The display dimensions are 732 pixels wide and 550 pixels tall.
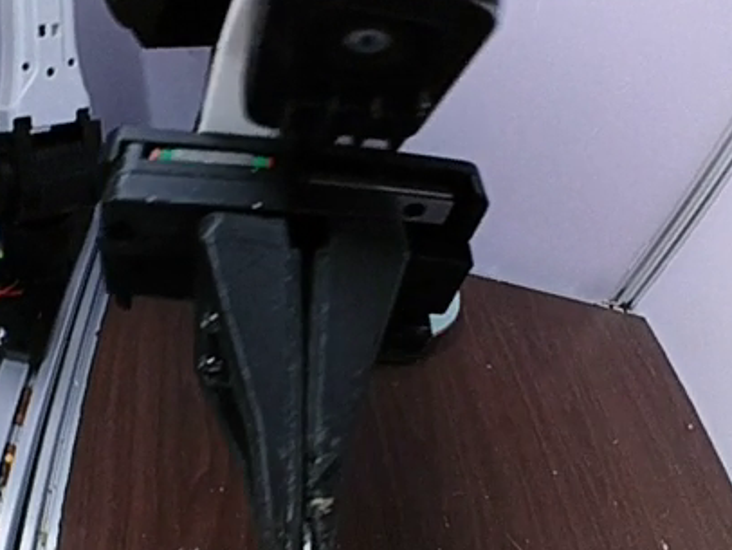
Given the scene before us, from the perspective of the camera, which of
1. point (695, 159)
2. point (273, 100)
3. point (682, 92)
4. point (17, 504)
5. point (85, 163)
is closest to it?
point (273, 100)

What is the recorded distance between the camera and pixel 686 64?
0.656 metres

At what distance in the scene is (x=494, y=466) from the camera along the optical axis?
509 millimetres

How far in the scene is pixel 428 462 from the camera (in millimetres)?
486

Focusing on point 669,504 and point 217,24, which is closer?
point 217,24

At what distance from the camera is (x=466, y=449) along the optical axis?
1.674 feet

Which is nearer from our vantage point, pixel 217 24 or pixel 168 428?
pixel 217 24

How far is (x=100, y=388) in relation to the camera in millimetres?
416

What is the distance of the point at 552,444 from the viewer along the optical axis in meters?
0.558

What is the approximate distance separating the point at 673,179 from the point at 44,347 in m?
0.776

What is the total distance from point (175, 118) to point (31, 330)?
0.287m

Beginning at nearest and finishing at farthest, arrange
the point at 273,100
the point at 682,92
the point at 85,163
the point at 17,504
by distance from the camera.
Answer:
the point at 273,100
the point at 17,504
the point at 85,163
the point at 682,92

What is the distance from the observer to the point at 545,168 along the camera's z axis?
72.8 centimetres

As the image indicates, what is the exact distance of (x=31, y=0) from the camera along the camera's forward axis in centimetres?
33.4

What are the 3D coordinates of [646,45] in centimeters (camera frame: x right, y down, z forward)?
(33.2, -26.8, 63.7)

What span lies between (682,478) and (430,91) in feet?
2.123

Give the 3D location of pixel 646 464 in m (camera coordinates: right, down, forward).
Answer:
(0.301, 0.198, 0.586)

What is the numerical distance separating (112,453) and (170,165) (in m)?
0.312

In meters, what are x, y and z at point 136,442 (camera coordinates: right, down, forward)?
(-0.159, 0.117, 0.395)

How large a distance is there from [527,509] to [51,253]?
0.444 meters

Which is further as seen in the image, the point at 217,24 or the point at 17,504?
the point at 17,504

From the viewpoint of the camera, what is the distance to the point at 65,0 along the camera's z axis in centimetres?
35.3

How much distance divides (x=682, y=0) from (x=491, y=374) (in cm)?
48.3
